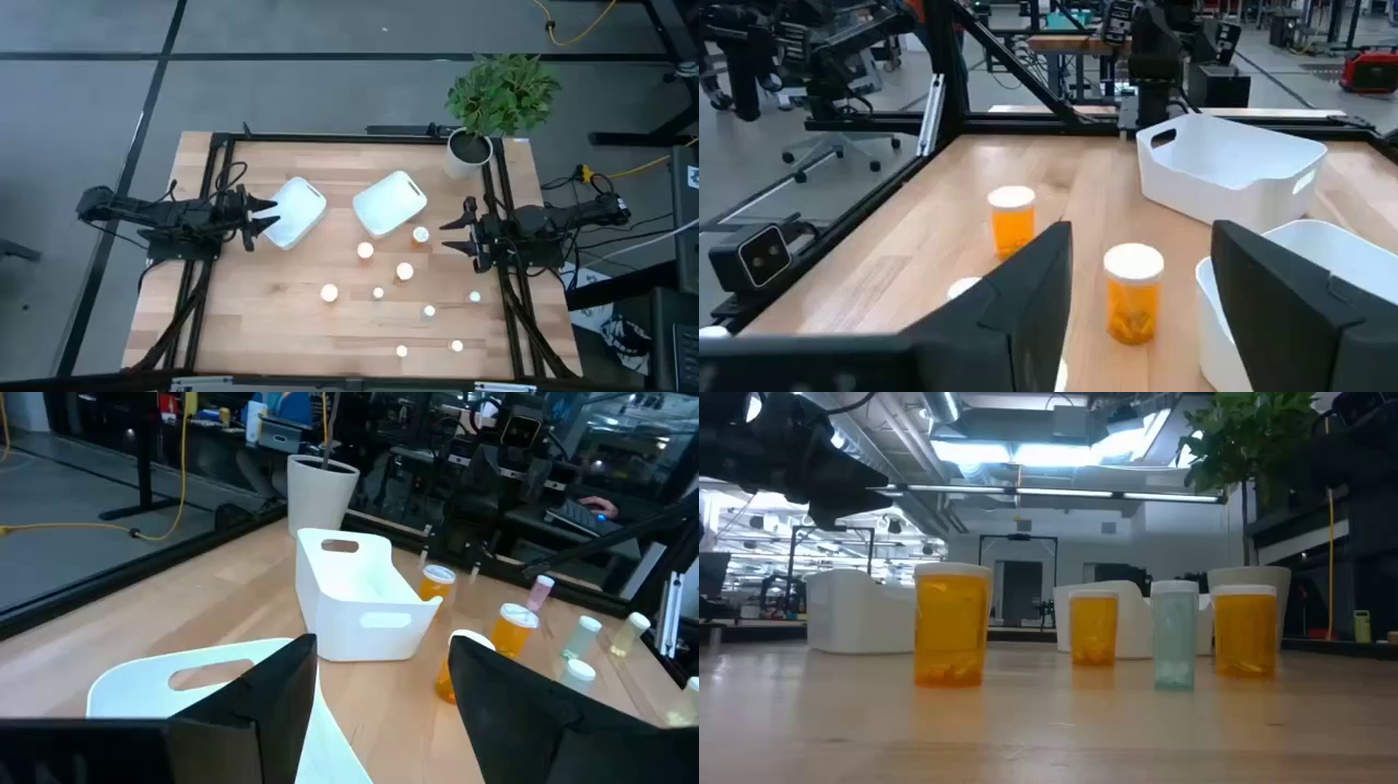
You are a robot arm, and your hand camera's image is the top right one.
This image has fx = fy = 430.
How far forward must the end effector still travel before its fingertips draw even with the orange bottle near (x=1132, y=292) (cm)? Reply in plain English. Ignoring sideways offset, the orange bottle near (x=1132, y=292) is ahead of the fingertips along the approach axis by 16.7 cm.
